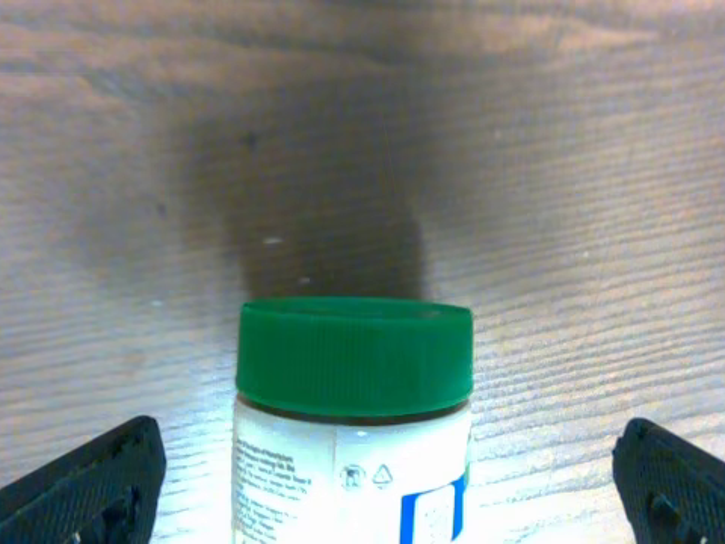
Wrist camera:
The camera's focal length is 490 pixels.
The jar is the target. How far do I shift sideways and vertically to align, in cm? Roughly is fine. Answer in JSON. Count right and down as positive.
Answer: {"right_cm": -1, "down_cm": 1}
